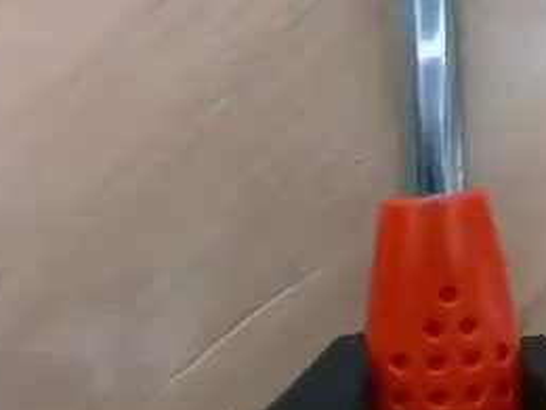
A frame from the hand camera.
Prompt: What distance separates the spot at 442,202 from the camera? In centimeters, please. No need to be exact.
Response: 8 centimeters.

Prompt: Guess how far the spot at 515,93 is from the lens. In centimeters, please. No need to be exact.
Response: 9 centimeters.

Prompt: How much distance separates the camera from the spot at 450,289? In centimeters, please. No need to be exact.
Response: 8 centimeters.

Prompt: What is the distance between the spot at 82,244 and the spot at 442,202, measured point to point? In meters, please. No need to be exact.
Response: 0.05 meters.

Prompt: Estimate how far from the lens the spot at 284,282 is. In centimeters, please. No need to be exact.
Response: 9 centimeters.

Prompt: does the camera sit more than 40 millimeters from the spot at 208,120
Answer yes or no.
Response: Yes.

